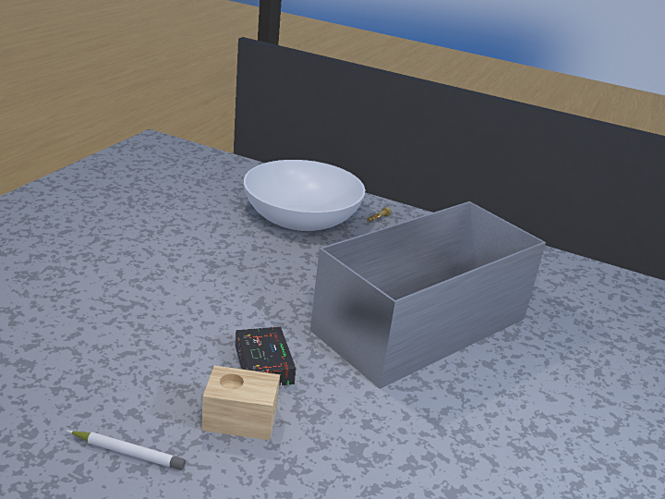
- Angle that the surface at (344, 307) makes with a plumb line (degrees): 0 degrees
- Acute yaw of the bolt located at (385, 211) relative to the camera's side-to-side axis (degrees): 48 degrees
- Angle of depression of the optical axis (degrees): 30 degrees
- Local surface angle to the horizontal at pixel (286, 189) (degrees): 39 degrees
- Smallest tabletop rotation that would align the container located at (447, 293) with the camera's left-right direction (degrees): 39 degrees
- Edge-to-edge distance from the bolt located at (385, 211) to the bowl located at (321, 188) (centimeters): 2.8 cm
